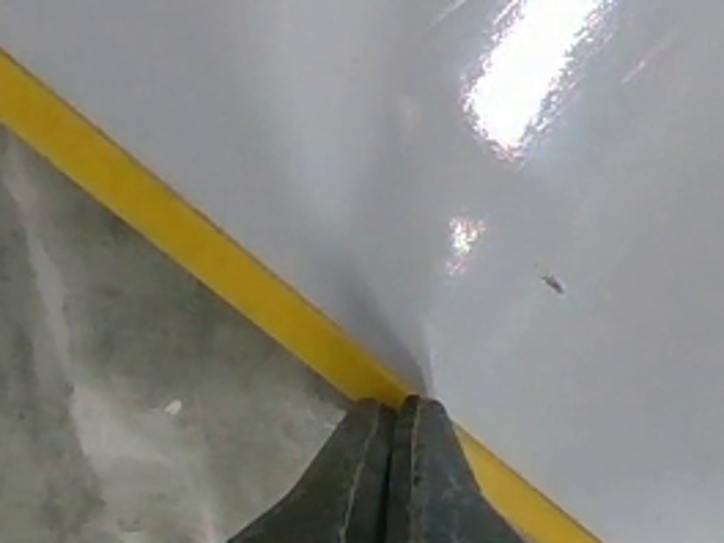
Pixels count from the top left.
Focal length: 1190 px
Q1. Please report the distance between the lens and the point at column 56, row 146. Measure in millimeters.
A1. 132

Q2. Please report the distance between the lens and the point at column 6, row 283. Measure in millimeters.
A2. 140

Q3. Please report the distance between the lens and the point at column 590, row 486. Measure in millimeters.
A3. 166

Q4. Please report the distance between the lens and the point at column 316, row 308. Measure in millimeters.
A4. 146

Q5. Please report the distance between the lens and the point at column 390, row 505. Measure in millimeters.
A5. 106

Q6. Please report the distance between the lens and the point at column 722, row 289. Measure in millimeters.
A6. 152

